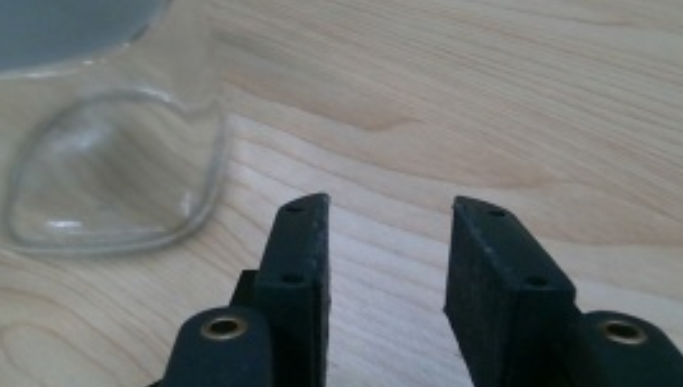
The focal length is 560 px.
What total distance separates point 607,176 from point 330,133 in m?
0.093

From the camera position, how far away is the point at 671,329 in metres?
0.144

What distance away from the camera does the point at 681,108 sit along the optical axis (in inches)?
7.81

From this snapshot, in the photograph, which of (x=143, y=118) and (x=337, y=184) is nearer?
(x=337, y=184)

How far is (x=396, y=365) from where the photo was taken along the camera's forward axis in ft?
0.460

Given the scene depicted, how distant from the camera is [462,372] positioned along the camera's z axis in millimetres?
138

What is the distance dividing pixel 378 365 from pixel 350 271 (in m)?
0.029

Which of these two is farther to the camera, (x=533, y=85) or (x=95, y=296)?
(x=533, y=85)

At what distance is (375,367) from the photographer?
0.459 feet

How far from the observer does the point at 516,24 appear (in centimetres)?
23.4

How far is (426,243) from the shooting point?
0.164m

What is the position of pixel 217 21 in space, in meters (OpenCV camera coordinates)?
(-0.053, -0.073, 0.241)

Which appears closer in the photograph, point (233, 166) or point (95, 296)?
point (95, 296)

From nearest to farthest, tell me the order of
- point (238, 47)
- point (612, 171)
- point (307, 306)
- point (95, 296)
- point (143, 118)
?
point (307, 306), point (95, 296), point (612, 171), point (143, 118), point (238, 47)

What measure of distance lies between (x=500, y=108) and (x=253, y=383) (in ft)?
0.538

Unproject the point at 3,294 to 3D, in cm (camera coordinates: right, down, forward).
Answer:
(-9.7, 2.9, 15.7)

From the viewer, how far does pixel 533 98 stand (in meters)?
0.204

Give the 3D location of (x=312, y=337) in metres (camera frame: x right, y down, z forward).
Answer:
(-0.004, 0.020, 0.076)

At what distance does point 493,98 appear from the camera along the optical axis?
20.4cm

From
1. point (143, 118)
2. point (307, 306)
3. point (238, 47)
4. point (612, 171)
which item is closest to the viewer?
point (307, 306)

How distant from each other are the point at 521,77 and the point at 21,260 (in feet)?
0.596

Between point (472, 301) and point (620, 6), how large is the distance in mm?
205

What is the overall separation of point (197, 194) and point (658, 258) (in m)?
0.141
